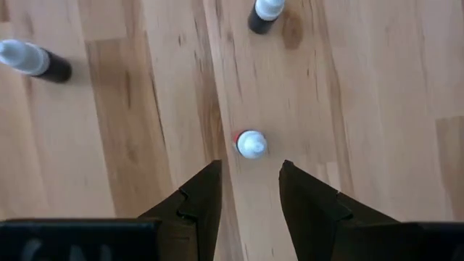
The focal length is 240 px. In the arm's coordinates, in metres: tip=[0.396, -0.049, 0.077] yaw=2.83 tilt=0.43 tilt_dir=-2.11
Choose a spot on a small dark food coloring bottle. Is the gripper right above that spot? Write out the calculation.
Small dark food coloring bottle: at (34, 61)
Where the gripper would land: (238, 163)
Error right in the image ≈ -0.121 m
Error up in the image ≈ 0.062 m
Image right, in the arm's axes = (cos(yaw), sin(yaw)) = (cos(2.83), sin(2.83)) = (-0.952, 0.307)
Image up, in the arm's axes = (-sin(yaw), cos(yaw)) = (-0.307, -0.952)
Move = error right · image right + error up · image up = -0.121 · (-0.952, 0.307) + 0.062 · (-0.307, -0.952) = (0.096, -0.096) m
Goal = tip + move = (0.396, -0.049) + (0.096, -0.096) = (0.492, -0.145) m
Distance to move = √(0.096² + (-0.096)²) = 0.136 m
Lined up (within 0.02 m)? 0.136 ≥ 0.02, so no
